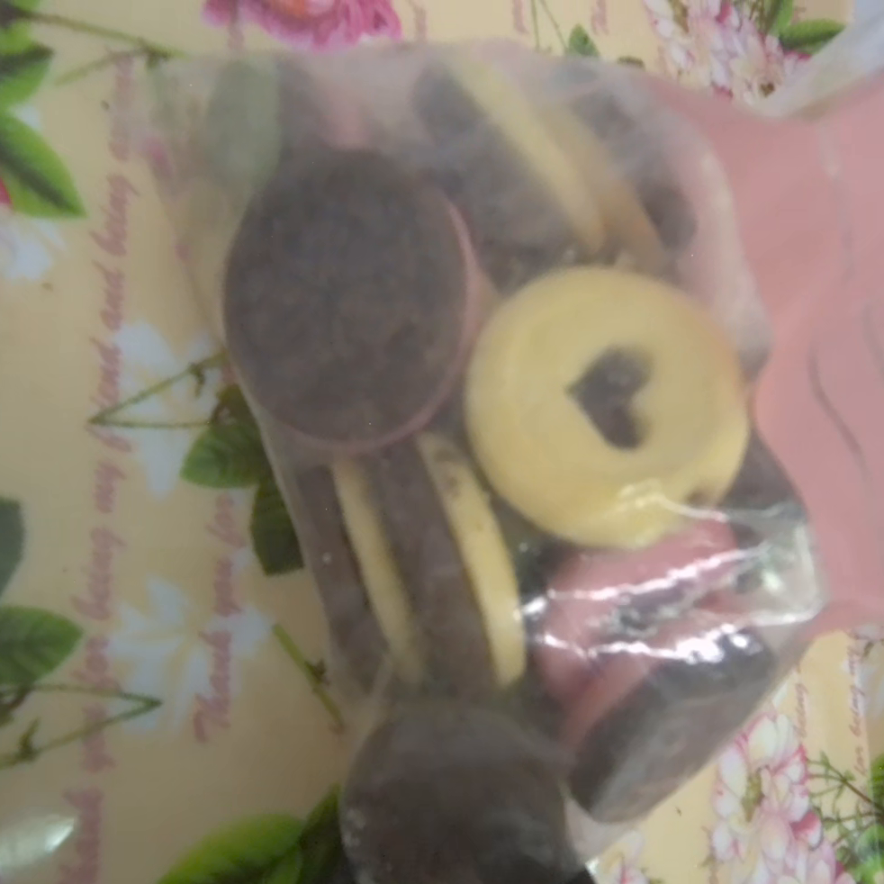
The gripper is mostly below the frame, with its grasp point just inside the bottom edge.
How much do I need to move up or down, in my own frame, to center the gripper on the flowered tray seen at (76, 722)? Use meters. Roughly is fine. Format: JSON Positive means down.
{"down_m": -0.03}
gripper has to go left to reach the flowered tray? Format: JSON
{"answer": true}
